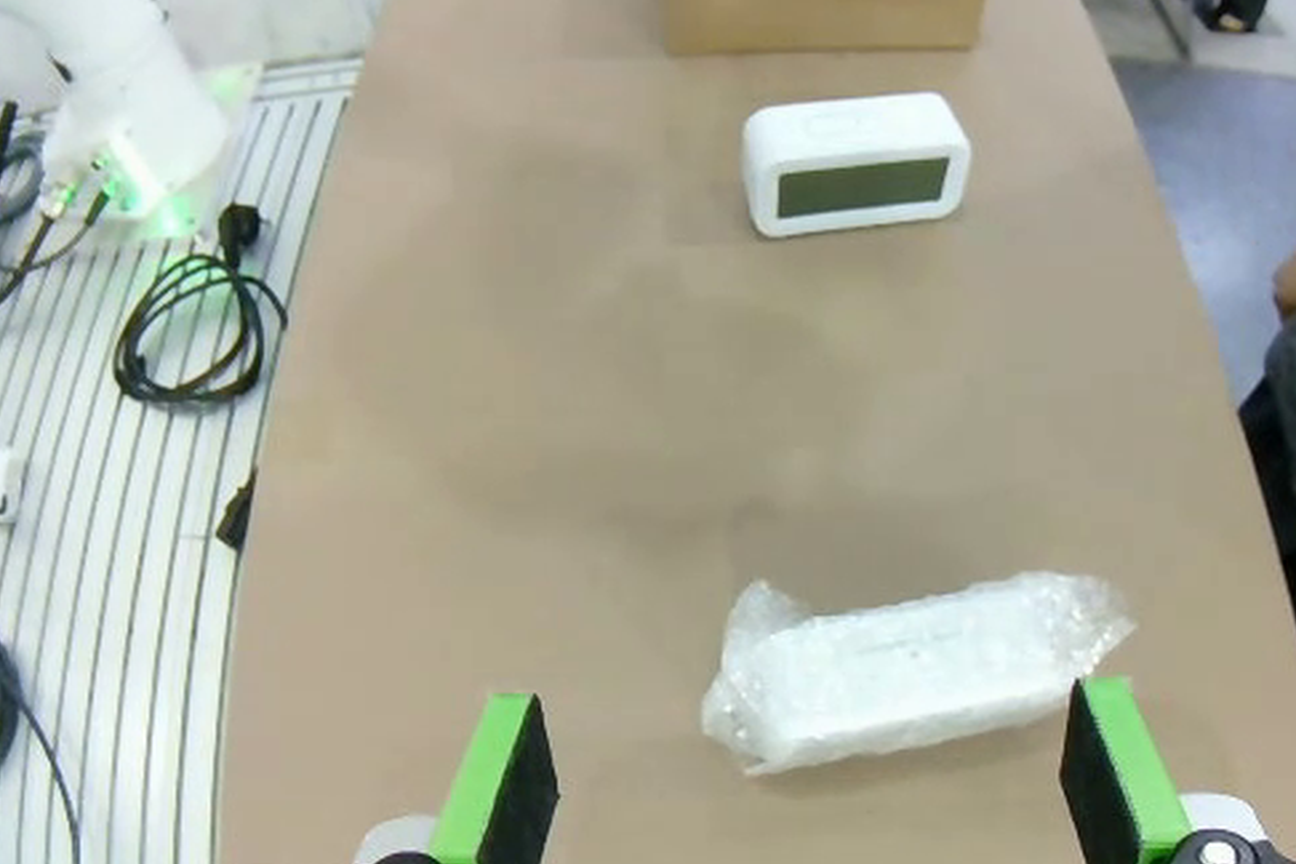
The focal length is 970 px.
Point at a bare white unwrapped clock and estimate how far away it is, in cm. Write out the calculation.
Location: (857, 166)
Edges: (744, 175), (969, 152)
Apparent span = sqrt((969 - 744)^2 + (175 - 152)^2) = 226 px
Physical span ≈ 14.0 cm
Distance from the camera = focal length * physical span / apparent span = 970 * 14.0 / 226 = 60.1 cm
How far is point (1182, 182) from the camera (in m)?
1.928
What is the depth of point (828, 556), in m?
0.512
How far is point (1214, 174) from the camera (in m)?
1.951
